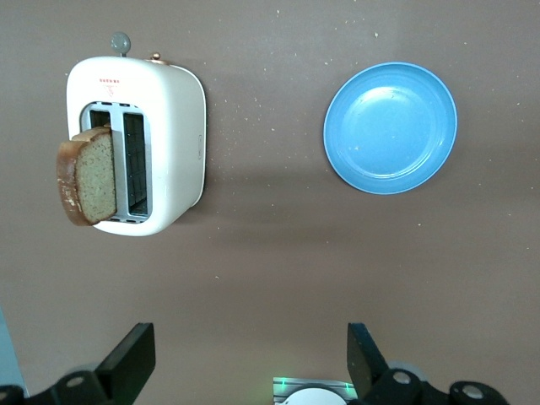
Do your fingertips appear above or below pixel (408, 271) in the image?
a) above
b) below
b) below
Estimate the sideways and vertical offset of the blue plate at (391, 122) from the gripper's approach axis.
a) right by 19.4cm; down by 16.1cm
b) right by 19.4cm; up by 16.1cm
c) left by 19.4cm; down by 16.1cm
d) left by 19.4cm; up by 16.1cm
b) right by 19.4cm; up by 16.1cm
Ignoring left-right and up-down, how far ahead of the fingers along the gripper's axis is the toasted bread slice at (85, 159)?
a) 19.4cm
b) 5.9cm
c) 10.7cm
a) 19.4cm
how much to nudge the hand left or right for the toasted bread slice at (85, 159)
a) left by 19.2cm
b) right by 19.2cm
a) left by 19.2cm
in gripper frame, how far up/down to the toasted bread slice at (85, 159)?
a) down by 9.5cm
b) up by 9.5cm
b) up by 9.5cm
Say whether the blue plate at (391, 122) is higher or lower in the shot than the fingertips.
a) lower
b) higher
b) higher
